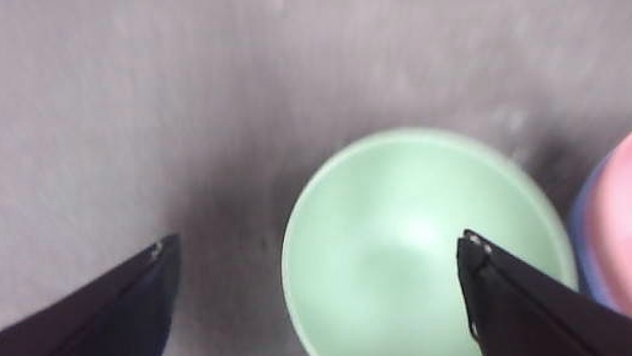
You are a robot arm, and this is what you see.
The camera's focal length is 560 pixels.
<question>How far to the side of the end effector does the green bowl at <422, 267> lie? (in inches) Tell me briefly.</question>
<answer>Approximately 2.5 inches right.</answer>
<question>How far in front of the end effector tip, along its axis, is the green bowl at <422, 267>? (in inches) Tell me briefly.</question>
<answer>Approximately 7.4 inches.</answer>
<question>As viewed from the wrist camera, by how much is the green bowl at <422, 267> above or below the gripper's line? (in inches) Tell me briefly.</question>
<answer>Shift 5.1 inches down to line up.</answer>
